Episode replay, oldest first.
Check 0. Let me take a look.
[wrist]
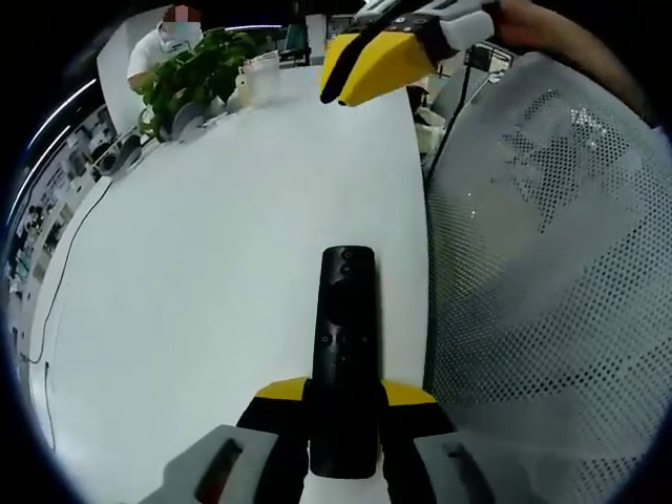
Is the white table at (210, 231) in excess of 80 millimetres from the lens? Yep
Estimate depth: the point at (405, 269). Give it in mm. 169
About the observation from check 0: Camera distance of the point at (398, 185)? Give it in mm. 222
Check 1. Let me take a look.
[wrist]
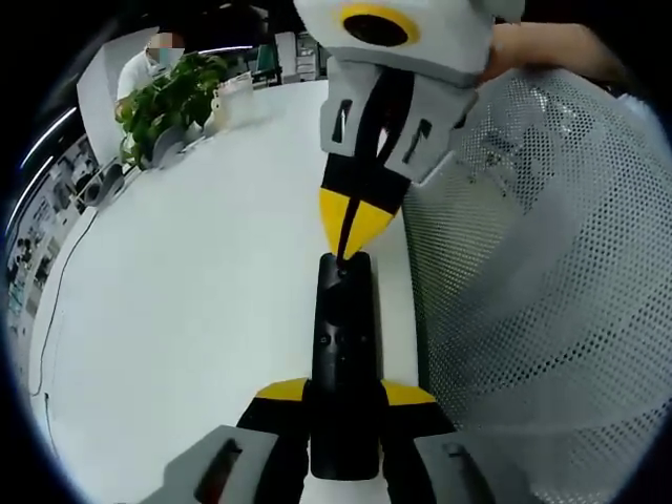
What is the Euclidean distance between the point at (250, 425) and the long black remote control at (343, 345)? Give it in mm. 77
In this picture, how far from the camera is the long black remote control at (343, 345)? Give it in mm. 129
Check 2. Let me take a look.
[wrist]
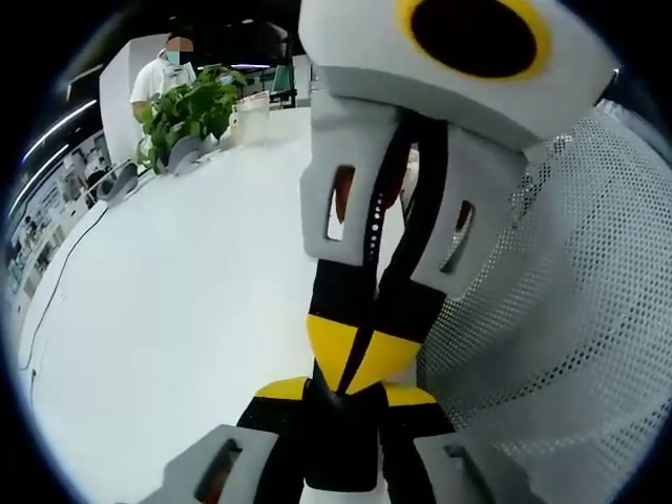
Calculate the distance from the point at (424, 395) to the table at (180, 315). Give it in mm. 195
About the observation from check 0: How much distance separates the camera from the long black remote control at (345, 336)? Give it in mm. 121
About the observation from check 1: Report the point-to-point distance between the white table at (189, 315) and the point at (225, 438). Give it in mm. 141
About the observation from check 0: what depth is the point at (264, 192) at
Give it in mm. 219
